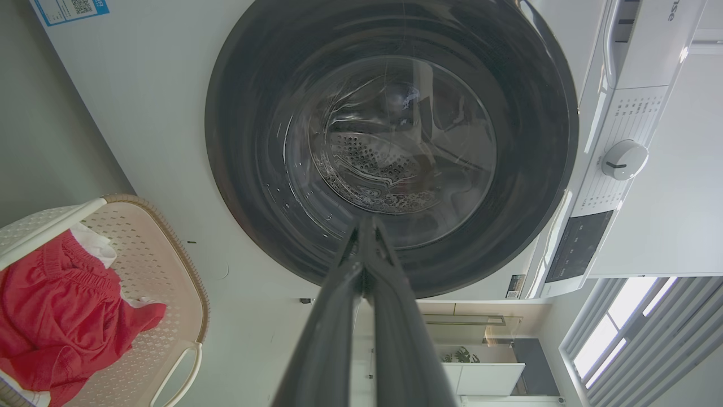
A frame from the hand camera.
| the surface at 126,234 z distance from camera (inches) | 14.5 |
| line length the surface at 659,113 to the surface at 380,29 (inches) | 14.0 |
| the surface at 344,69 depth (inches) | 13.1 |
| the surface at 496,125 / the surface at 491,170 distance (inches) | 2.4 |
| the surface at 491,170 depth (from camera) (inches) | 14.3 |
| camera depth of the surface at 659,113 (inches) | 12.7 |
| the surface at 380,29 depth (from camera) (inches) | 11.4 |
